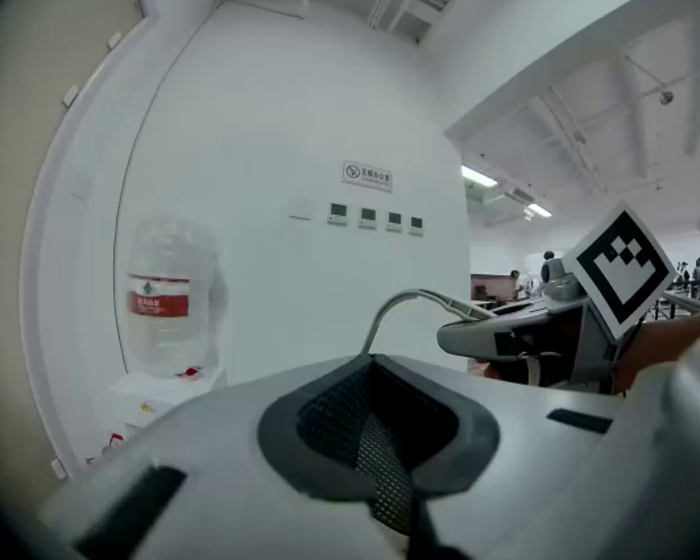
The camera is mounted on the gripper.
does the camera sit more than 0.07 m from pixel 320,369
yes
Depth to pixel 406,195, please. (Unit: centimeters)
94.7 cm
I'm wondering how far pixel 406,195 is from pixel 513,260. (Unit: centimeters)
524.7 cm
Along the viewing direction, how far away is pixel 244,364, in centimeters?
70.9 cm
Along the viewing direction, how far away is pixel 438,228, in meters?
1.002 m
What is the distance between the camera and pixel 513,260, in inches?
168.9 in
